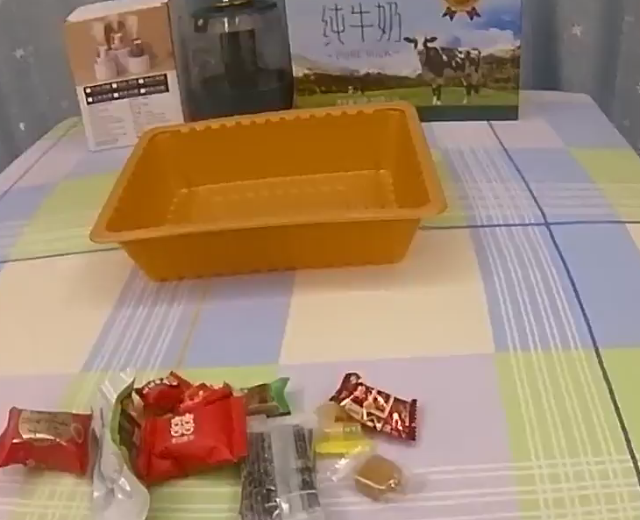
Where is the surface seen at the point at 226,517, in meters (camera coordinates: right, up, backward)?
(-0.052, -0.138, -0.332)

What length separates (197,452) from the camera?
349 mm

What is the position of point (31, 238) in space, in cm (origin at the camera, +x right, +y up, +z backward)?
(-30.1, 3.3, -64.2)

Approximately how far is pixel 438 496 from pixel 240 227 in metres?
0.245

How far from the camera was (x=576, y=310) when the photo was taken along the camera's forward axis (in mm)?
461

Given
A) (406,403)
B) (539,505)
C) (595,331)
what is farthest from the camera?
(595,331)

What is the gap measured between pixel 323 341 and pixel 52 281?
274mm

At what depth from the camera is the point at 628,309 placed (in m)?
0.456

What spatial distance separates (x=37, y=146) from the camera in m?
0.893

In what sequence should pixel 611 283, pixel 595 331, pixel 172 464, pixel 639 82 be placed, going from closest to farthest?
1. pixel 172 464
2. pixel 595 331
3. pixel 611 283
4. pixel 639 82

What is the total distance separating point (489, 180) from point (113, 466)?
0.463 metres

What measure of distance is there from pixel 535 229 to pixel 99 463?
0.409 meters

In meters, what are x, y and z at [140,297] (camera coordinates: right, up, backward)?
(-0.148, -0.028, -0.527)

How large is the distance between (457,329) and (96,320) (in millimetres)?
282

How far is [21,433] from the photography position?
35.5 centimetres

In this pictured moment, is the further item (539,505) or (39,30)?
(39,30)

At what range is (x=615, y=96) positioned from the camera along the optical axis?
0.961 meters

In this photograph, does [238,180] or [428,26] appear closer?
[238,180]

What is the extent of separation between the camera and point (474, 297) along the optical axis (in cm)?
48.5

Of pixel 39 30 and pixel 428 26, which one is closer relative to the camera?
pixel 428 26

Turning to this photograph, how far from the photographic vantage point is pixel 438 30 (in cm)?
74.2

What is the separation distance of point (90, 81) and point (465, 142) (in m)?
0.465

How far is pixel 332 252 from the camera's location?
51.4 centimetres
